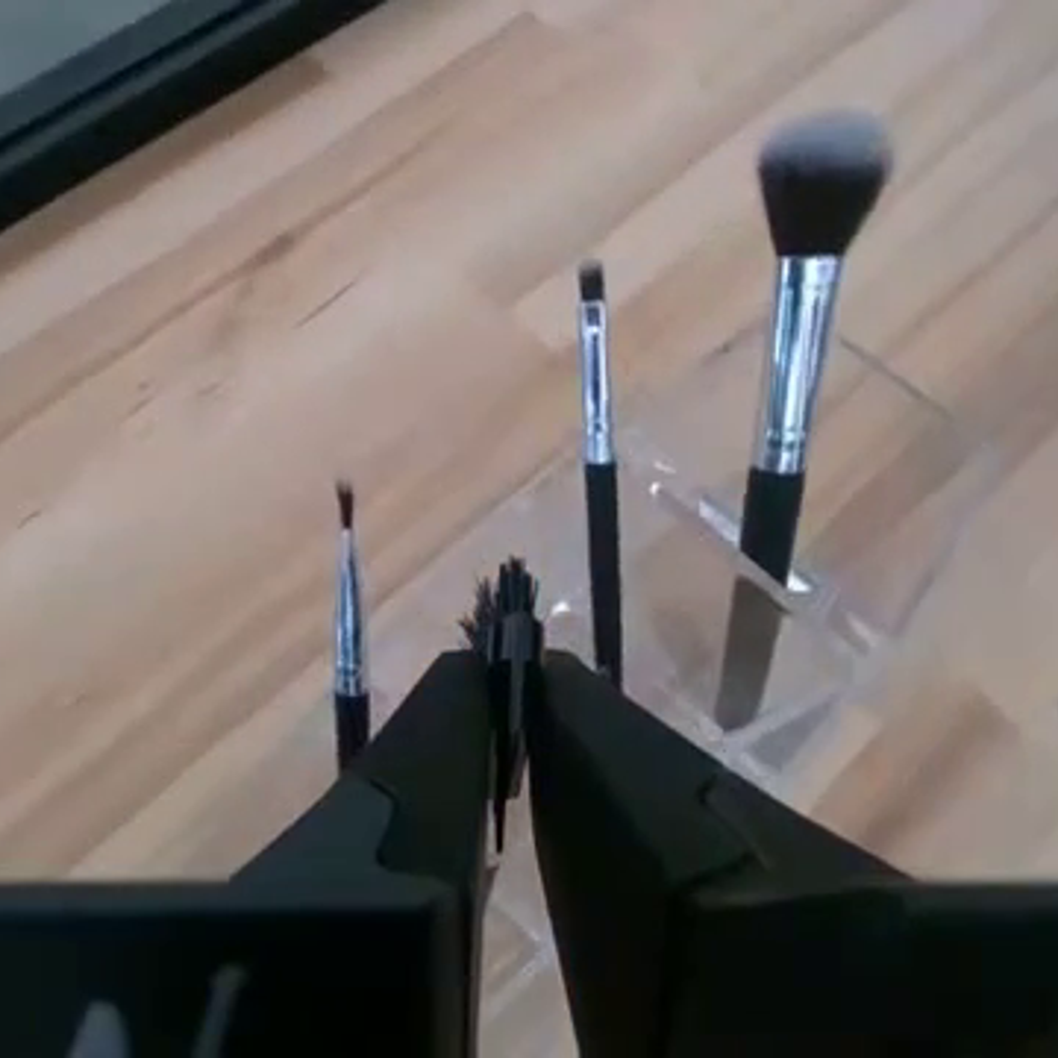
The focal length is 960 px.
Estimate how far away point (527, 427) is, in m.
0.284
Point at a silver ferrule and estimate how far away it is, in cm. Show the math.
Location: (806, 274)
Endpoints: (779, 472), (811, 257)
Apparent size = √((811 − 779)² + (472 − 257)²) = 217 px
Real size ≈ 4.3 cm
Depth = focal length × real size / apparent size = 960 × 4.3 / 217 = 19.0 cm
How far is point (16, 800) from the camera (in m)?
0.238
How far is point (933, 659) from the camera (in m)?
0.257
